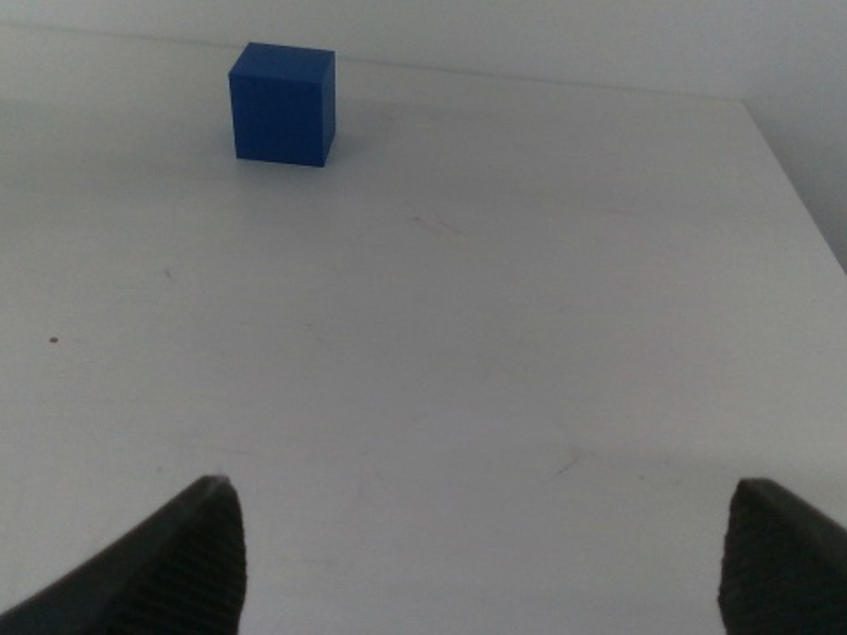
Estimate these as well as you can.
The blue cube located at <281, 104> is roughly 5.8 cm across.
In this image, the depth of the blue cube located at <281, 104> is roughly 44.9 cm.
